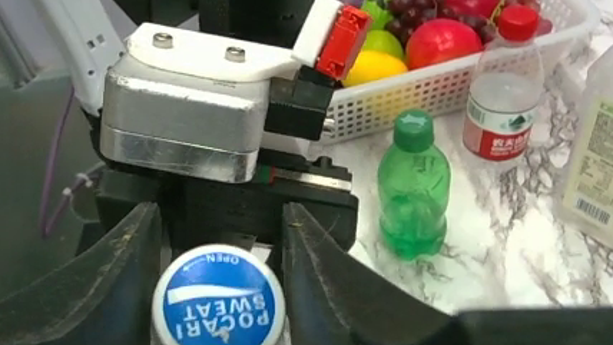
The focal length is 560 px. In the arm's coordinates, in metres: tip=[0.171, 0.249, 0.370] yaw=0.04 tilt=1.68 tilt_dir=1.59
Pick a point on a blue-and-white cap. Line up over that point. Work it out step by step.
Blue-and-white cap: at (219, 302)
Where the gripper would land: below the image
Gap right in the image ≈ 0.002 m
Gap up in the image ≈ -0.032 m (measured parallel to the ground, though from here the point appears above the landing spot)
Image right, in the arm's axes = (cos(yaw), sin(yaw)) = (cos(0.04), sin(0.04)) = (0.999, 0.040)
Image up, in the arm's axes = (-sin(yaw), cos(yaw)) = (-0.040, 0.999)
Move = gap right * image right + gap up * image up = 0.002 * (0.999, 0.040) + (-0.032) * (-0.040, 0.999) = (0.003, -0.032) m
New position = tip + move = (0.171, 0.249) + (0.003, -0.032) = (0.174, 0.217) m
Distance to move = sqrt(0.003^2 + (-0.032)^2) = 0.032 m
Lined up to begin with (within 0.02 m)? 0.032 >= 0.02, so no
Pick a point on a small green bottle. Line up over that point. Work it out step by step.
Small green bottle: at (414, 172)
Where the gripper would land: below the image
Gap right in the image ≈ 0.106 m
Gap up in the image ≈ 0.215 m
Image right, in the arm's axes = (cos(yaw), sin(yaw)) = (cos(0.04), sin(0.04)) = (0.999, 0.040)
Image up, in the arm's axes = (-sin(yaw), cos(yaw)) = (-0.040, 0.999)
Move = gap right * image right + gap up * image up = 0.106 * (0.999, 0.040) + 0.215 * (-0.040, 0.999) = (0.097, 0.219) m
New position = tip + move = (0.171, 0.249) + (0.097, 0.219) = (0.268, 0.468) m
Distance to move = sqrt(0.097^2 + 0.219^2) = 0.240 m
Lined up to begin with (within 0.02 m)? 0.240 >= 0.02, so no
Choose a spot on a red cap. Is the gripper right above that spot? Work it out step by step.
Red cap: at (519, 22)
Where the gripper would land: below the image
Gap right in the image ≈ 0.215 m
Gap up in the image ≈ 0.316 m
Image right, in the arm's axes = (cos(yaw), sin(yaw)) = (cos(0.04), sin(0.04)) = (0.999, 0.040)
Image up, in the arm's axes = (-sin(yaw), cos(yaw)) = (-0.040, 0.999)
Move = gap right * image right + gap up * image up = 0.215 * (0.999, 0.040) + 0.316 * (-0.040, 0.999) = (0.202, 0.324) m
New position = tip + move = (0.171, 0.249) + (0.202, 0.324) = (0.373, 0.573) m
Distance to move = sqrt(0.202^2 + 0.324^2) = 0.382 m
Lined up (within 0.02 m)? 0.382 >= 0.02, so no
